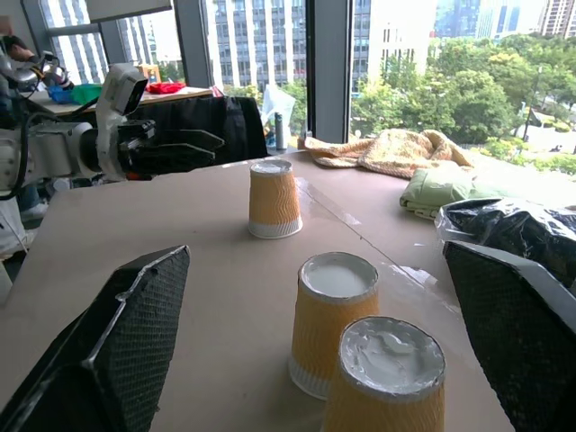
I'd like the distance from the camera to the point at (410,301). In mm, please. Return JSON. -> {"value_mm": 337}
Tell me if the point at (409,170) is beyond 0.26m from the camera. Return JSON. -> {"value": true}
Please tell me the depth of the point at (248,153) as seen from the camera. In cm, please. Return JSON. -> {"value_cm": 105.0}
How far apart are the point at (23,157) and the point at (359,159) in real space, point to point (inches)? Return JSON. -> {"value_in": 21.1}
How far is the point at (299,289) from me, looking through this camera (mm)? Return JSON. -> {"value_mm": 249}
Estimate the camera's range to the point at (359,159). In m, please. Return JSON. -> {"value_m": 0.691}
